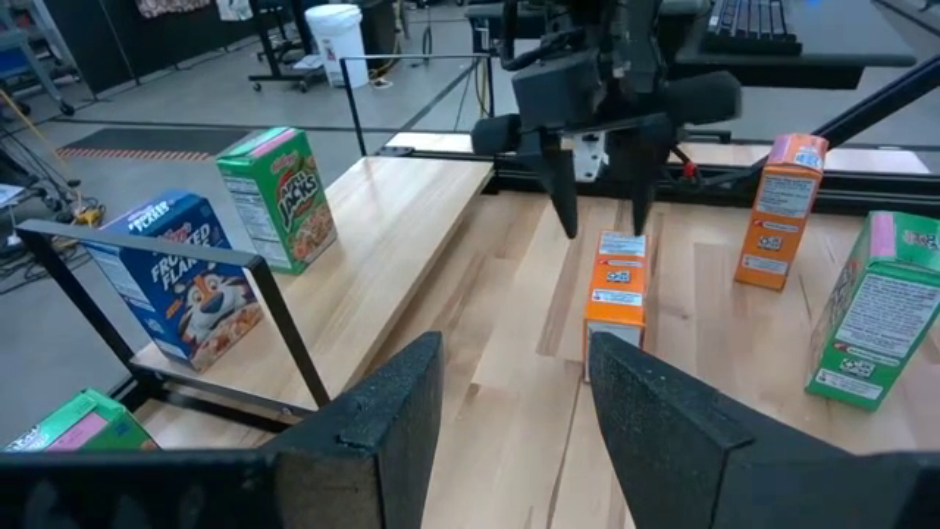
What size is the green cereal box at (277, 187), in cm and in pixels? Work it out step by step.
Actual span ≈ 12.6 cm
Endpoints: (255, 137), (311, 262)
Span in the image = √((311 − 255)² + (262 − 137)²) = 137 px
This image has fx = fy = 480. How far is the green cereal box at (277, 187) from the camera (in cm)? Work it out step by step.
Distance from the camera = focal length × actual span / span in the image = 480 × 12.6 / 137 = 44.1 cm
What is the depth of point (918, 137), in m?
2.474
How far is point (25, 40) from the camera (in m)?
3.650
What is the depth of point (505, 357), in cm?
41.2
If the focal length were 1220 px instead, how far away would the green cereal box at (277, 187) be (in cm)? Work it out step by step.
Distance from the camera = focal length × actual span / span in the image = 1220 × 12.6 / 137 = 112.2 cm
